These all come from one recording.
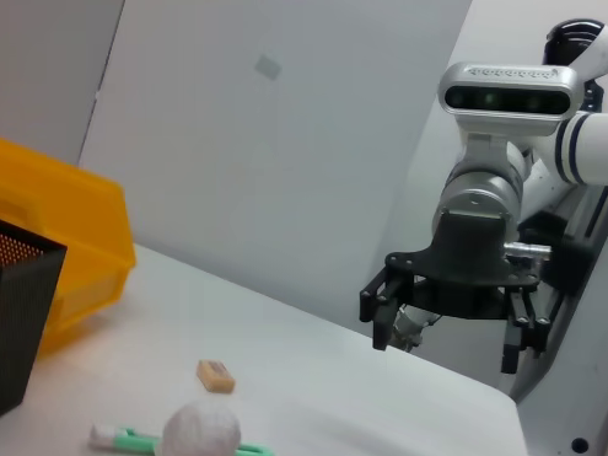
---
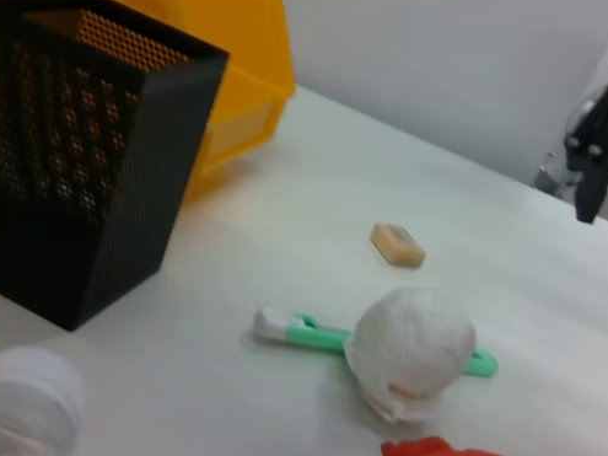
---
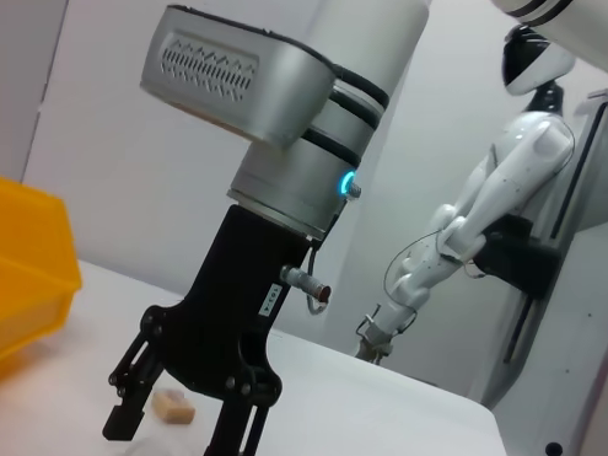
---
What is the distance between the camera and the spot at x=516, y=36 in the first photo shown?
2.62 m
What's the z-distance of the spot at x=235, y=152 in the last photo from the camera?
0.88 m
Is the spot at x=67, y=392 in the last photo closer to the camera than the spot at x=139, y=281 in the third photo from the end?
yes
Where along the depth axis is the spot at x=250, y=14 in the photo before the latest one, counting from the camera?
0.47 m
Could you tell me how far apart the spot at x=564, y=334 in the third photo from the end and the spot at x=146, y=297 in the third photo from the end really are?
1.60 m
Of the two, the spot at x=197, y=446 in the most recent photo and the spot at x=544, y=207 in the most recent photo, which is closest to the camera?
the spot at x=197, y=446 in the most recent photo
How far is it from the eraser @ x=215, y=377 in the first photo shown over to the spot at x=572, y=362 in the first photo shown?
1.72 m
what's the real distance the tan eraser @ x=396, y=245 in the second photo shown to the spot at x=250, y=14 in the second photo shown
0.17 m
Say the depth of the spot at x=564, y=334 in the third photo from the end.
2.09 m
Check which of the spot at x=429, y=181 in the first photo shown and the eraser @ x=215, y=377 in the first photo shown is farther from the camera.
the spot at x=429, y=181 in the first photo shown
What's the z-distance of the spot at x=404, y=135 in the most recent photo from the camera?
2.68 m
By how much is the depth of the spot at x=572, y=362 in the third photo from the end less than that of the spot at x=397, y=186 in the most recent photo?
0.61 m
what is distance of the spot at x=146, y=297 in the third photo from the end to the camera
0.76 m
